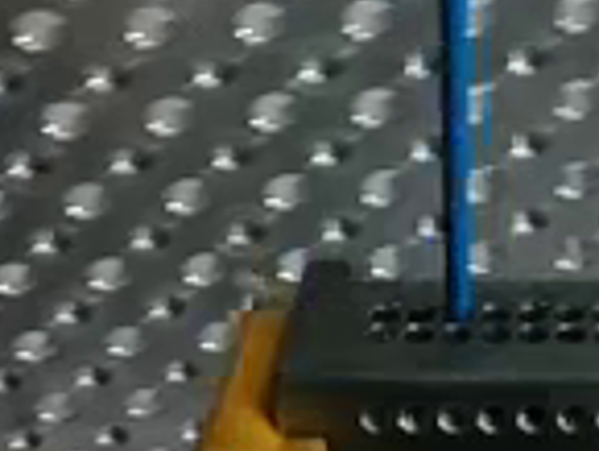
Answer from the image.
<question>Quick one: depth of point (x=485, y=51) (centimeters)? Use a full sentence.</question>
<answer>The z-distance from the camera to point (x=485, y=51) is 23.6 cm.</answer>
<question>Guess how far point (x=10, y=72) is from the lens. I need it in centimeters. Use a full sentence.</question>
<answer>Point (x=10, y=72) is at a depth of 24.6 cm.</answer>
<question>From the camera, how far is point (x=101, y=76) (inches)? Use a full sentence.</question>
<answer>The camera sees point (x=101, y=76) at a depth of 9.7 in.</answer>
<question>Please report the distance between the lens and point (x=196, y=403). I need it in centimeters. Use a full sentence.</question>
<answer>The distance from the camera to point (x=196, y=403) is 30.2 cm.</answer>
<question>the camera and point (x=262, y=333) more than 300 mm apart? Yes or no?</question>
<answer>no</answer>
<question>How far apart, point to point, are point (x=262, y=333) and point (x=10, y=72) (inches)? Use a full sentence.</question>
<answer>Point (x=262, y=333) and point (x=10, y=72) sit about 5.2 in from each other.</answer>
